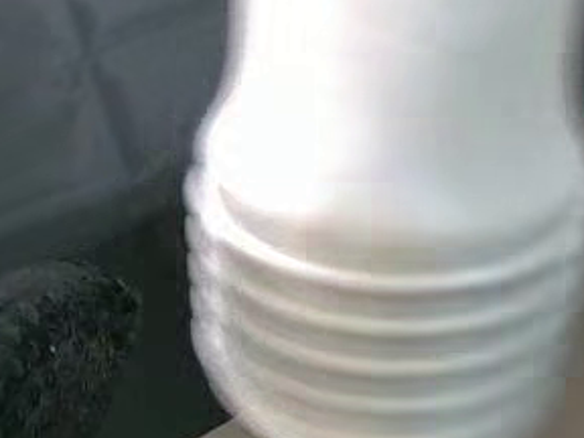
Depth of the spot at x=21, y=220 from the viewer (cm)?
24.9 cm
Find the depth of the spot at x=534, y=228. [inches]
3.2 in
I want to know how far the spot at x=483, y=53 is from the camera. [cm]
7.4 cm
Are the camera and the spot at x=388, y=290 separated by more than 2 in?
yes
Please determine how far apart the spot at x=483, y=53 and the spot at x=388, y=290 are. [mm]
23 mm
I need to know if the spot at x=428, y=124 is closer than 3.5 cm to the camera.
no
